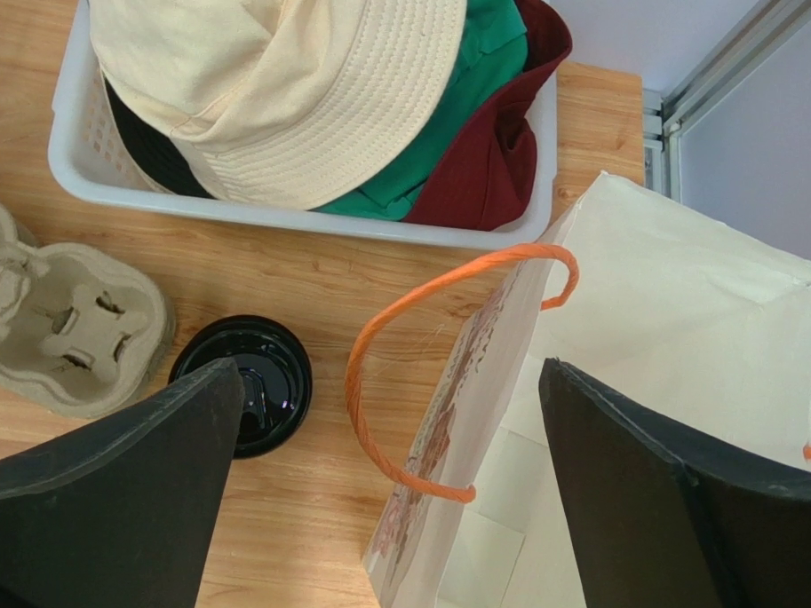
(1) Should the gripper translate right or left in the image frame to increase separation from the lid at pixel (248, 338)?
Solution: right
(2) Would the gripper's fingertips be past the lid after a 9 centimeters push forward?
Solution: no
